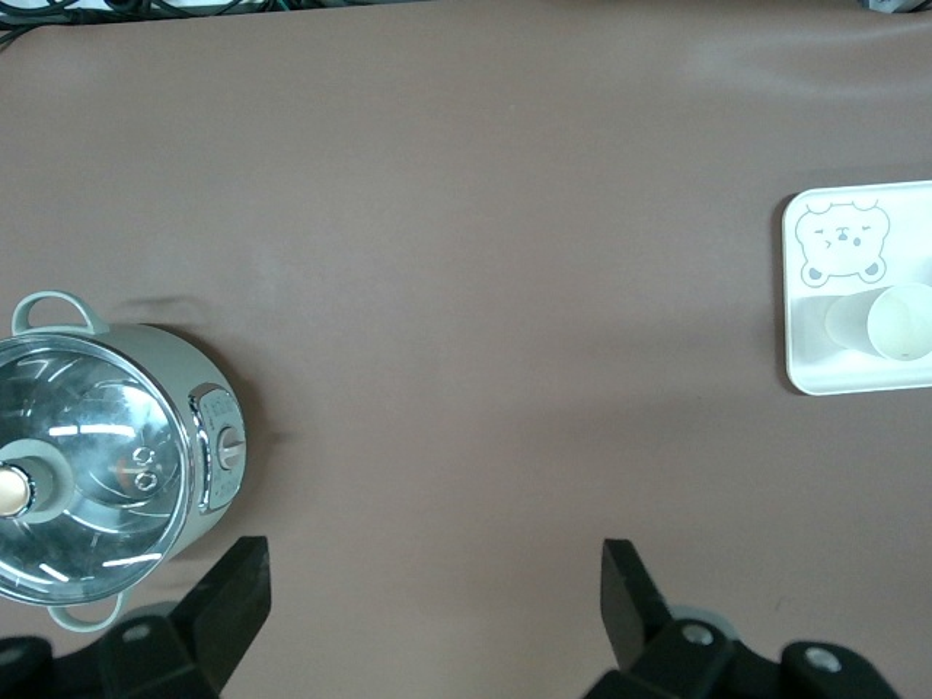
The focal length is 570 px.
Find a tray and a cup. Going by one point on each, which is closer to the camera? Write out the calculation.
Tray: pixel (816, 372), depth ≈ 61.5 cm
Cup: pixel (899, 321), depth ≈ 54.3 cm
Compare the depths: 54.3 < 61.5
Answer: cup
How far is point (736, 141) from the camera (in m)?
0.602
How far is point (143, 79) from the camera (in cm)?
59.4
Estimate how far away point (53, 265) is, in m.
0.609
